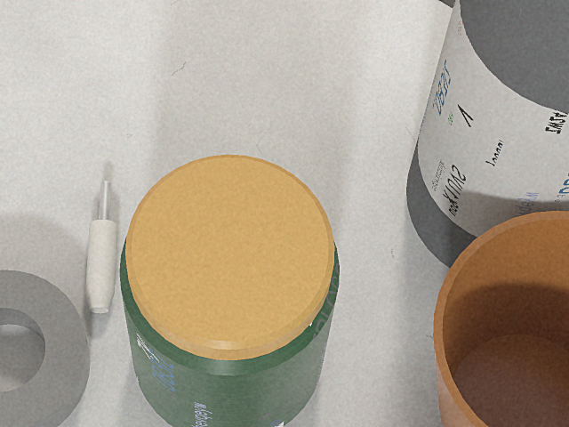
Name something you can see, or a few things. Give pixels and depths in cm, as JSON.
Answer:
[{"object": "jar", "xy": [228, 293], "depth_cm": 49.2}]

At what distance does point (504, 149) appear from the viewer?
0.512 metres

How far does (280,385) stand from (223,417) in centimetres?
3.1

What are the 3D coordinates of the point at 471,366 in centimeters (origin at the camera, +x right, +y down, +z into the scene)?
(7.0, 5.8, 59.9)

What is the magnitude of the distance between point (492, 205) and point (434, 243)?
63mm

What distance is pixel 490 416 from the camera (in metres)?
0.591

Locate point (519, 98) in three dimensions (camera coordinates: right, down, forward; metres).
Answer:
(0.071, -0.035, 0.480)

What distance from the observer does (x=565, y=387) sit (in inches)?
23.50

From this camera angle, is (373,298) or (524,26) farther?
(373,298)

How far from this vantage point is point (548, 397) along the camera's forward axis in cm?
59.5

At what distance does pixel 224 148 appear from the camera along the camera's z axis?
0.634 m

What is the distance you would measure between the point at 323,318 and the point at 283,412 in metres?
0.067

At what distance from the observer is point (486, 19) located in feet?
1.524

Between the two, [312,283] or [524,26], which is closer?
[524,26]

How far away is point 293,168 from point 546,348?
0.397ft

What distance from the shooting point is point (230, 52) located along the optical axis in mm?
650

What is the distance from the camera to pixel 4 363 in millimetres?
596
